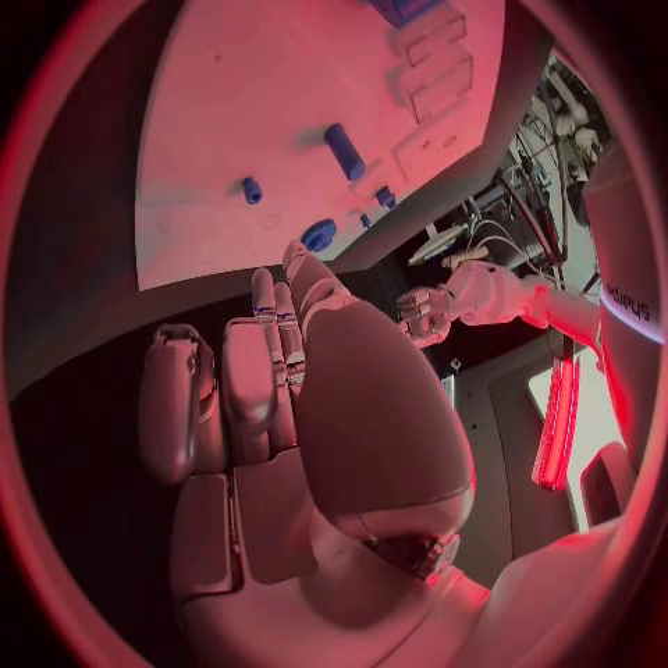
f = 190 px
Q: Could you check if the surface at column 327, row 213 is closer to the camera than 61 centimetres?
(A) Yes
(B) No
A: A
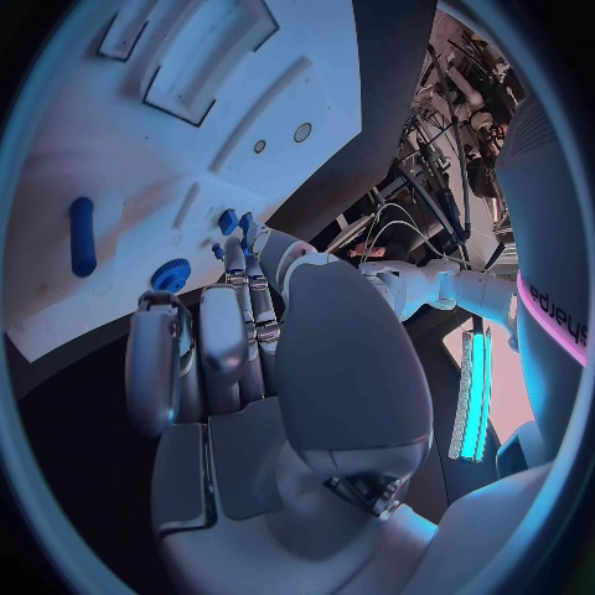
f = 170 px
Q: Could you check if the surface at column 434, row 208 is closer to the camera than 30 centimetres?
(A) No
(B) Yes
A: A
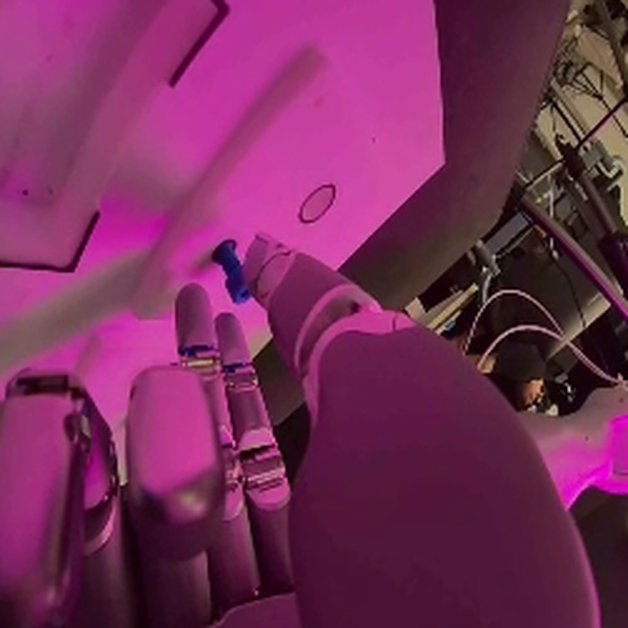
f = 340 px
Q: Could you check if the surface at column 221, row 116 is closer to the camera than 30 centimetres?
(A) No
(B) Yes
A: B
